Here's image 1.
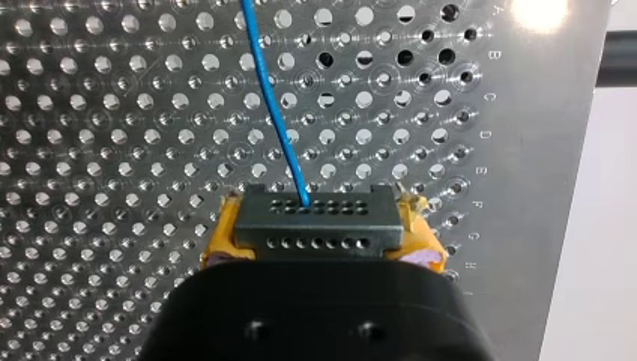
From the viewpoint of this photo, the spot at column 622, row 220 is 27.8 centimetres away.
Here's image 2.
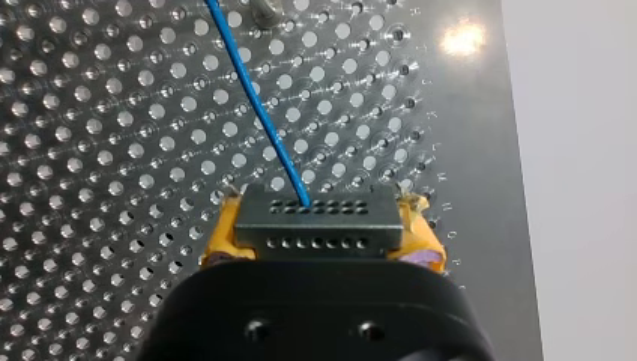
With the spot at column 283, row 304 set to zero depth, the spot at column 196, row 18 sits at 18.6 centimetres.
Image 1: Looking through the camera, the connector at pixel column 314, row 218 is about 11.8 centimetres away.
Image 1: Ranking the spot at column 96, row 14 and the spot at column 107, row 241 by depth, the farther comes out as the spot at column 107, row 241.
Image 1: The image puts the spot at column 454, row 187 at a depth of 25.2 centimetres.
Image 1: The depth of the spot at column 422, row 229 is 12.4 centimetres.
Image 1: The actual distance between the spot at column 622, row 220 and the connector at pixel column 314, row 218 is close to 24.8 centimetres.
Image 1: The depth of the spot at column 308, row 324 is 7.6 centimetres.
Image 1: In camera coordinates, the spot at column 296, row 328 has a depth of 7.5 centimetres.
